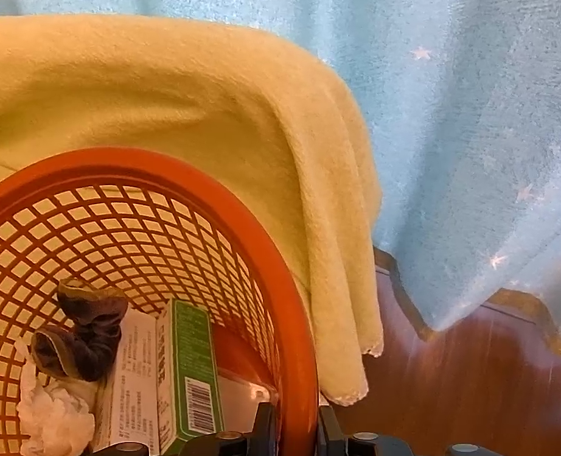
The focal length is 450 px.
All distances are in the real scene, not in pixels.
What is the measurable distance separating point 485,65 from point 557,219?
153 mm

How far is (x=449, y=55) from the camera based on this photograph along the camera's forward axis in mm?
345

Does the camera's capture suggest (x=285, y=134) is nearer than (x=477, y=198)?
Yes

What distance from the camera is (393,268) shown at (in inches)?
25.32

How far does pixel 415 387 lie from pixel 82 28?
651mm

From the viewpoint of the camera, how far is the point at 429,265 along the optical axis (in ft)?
1.748

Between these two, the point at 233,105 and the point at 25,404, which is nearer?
the point at 25,404

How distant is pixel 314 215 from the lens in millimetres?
286

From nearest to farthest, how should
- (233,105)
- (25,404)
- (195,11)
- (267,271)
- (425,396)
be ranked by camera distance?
(267,271) → (25,404) → (233,105) → (195,11) → (425,396)

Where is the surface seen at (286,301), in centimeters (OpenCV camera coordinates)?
(0.2, 2.0, 11.7)

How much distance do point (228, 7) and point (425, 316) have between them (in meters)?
0.484

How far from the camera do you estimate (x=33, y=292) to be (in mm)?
185

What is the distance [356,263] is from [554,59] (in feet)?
0.769

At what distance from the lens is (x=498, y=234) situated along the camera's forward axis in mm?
381

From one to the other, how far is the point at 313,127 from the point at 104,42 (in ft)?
0.483

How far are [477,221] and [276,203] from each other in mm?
231

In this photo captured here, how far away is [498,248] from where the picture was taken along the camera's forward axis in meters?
0.390

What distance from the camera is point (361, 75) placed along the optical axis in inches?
16.54

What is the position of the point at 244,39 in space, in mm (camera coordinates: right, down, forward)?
(-22, -119, 250)

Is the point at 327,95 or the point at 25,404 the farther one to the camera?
the point at 327,95

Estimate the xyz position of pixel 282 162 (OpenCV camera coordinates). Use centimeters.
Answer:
(0.1, -4.2, 27.4)

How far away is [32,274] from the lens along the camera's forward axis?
182mm

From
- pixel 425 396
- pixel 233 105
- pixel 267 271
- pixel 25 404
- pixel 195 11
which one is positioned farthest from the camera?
pixel 425 396
